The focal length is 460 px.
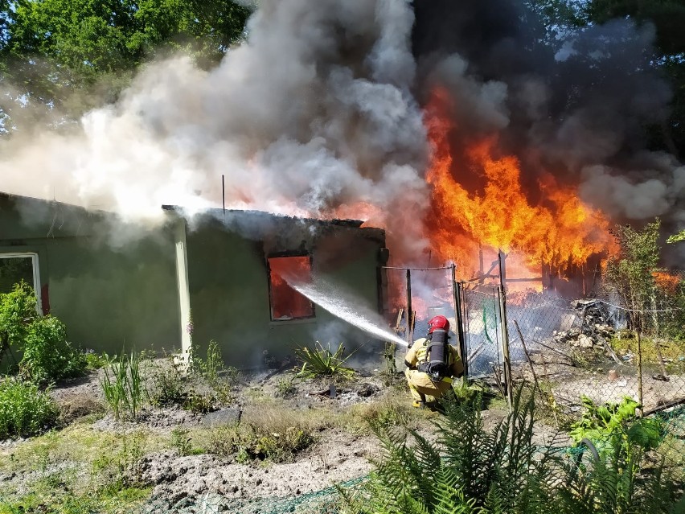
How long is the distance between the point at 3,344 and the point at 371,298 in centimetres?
709

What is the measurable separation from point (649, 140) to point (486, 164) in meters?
6.48

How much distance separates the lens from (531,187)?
17.2 meters

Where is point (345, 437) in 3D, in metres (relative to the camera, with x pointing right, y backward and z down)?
(0.04, -5.78, 2.27)

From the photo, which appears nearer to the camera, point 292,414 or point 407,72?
point 292,414

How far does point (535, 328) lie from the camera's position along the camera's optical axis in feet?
38.8

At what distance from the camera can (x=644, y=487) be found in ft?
7.86

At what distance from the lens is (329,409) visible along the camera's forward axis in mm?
7012

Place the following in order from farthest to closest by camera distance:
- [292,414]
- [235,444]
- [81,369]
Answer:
[81,369] → [292,414] → [235,444]

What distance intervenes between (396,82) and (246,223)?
8.48 meters

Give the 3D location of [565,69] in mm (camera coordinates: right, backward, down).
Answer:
(9037, -18672, -7588)

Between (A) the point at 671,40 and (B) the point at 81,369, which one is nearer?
(B) the point at 81,369

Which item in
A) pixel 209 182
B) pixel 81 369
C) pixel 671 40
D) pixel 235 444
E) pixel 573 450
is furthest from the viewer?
pixel 671 40

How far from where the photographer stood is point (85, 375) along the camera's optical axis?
360 inches

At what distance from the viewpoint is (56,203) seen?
33.6 feet

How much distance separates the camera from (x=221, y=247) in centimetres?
959

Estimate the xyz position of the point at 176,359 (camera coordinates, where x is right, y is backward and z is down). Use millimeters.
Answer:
(-3638, -10102, 2238)

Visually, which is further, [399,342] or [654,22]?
[654,22]

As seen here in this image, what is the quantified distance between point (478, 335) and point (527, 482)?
9.43 metres

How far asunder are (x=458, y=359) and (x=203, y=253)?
18.4 ft

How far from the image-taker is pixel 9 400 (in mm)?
6312

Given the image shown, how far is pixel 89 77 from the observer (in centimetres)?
2089

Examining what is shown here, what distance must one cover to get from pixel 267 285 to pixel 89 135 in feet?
44.6
